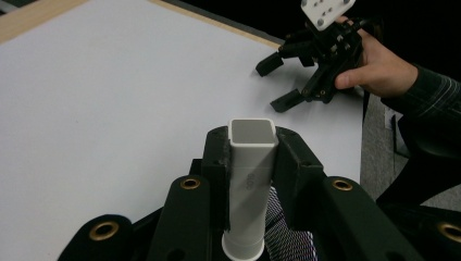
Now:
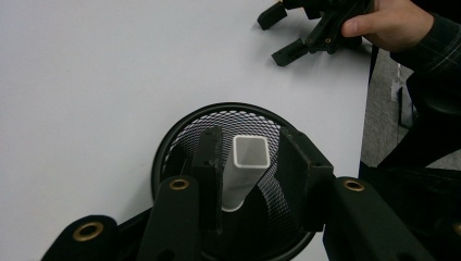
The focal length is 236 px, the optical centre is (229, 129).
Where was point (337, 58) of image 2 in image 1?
[332, 102]
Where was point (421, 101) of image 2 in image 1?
[412, 143]
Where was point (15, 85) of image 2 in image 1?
[26, 136]
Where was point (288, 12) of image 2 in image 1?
[284, 61]
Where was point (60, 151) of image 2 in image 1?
[67, 205]
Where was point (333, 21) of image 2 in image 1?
[326, 74]
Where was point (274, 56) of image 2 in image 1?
[272, 104]
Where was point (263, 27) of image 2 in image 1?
[261, 74]
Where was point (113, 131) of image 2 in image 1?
[119, 182]
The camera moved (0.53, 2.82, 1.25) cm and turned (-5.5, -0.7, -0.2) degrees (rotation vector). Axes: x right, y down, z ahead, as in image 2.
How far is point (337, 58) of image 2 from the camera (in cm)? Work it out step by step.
In image 1: (332, 102)
Lens distortion: small
With the camera's turn undone = (332, 102) rotated by (5.5, 0.7, 0.2) degrees = (337, 79)
Parallax in y = 79 - 58 = 21 px
Pixels from centre = 79 - 129 = -50 px
Depth = (focal length × move down - pixels from centre × move ahead) / parallax = (236 × 2.82 - (-50) × 1.25) / 21 = (665.52 - (-62.5)) / 21 = 728.02 / 21 = 34.7 cm
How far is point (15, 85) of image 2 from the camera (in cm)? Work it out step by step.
In image 1: (26, 136)
Lens distortion: small
With the camera's turn undone = (26, 136) rotated by (5.5, 0.7, 0.2) degrees = (31, 113)
Parallax in y = 113 - 85 = 28 px
Pixels from centre = 113 - 129 = -16 px
Depth = (focal length × move down - pixels from centre × move ahead) / parallax = (236 × 2.82 - (-16) × 1.25) / 28 = (665.52 - (-20)) / 28 = 685.52 / 28 = 24.5 cm
